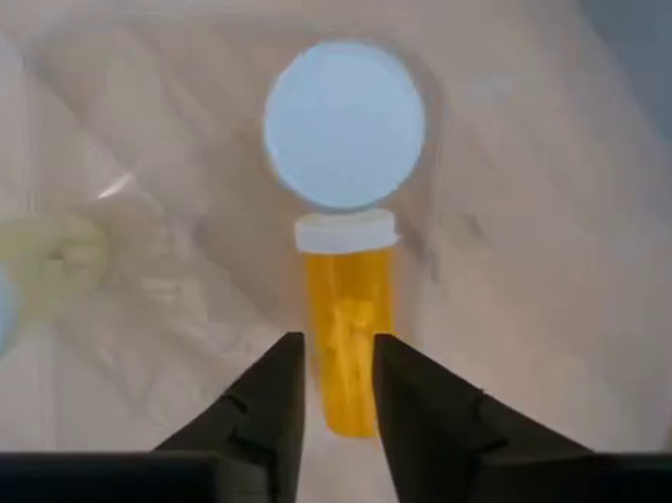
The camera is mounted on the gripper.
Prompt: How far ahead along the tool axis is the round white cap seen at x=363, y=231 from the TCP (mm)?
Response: Close to 9 mm.

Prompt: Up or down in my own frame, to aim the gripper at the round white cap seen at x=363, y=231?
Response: It's up.

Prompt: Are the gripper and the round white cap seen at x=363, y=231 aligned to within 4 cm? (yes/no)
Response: yes

